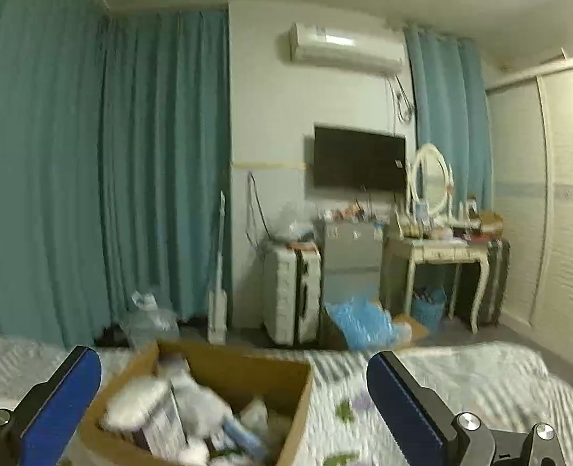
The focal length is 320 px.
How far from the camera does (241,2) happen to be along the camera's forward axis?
2021 millimetres

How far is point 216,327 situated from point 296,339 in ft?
1.807

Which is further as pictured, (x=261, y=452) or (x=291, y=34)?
(x=291, y=34)

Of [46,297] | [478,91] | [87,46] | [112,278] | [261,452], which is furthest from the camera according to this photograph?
[478,91]

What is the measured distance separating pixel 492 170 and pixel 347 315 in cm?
203.0

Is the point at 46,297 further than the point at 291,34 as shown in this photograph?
No

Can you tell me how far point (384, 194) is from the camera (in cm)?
230.6

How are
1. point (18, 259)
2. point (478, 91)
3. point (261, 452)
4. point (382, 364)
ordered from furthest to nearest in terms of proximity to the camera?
1. point (478, 91)
2. point (18, 259)
3. point (261, 452)
4. point (382, 364)

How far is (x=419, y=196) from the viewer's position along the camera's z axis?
2.332 meters

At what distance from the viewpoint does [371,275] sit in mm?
1966

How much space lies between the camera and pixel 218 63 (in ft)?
6.801

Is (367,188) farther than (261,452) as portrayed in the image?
Yes

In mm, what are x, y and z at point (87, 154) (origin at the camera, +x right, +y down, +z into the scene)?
(-1232, -530, 1715)

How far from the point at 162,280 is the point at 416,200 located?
1950 mm

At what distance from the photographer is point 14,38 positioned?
2.570 ft

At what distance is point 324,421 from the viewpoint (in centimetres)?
39.8

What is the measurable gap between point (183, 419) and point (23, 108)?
1424mm

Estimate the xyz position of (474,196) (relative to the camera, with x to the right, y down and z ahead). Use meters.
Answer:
(1.621, -0.329, 2.409)

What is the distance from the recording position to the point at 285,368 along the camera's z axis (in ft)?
1.210

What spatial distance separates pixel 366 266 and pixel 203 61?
5.870 feet

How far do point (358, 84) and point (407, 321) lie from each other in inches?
66.99

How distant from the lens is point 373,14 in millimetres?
2168

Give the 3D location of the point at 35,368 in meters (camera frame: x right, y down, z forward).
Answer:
(-0.451, 0.246, 0.414)
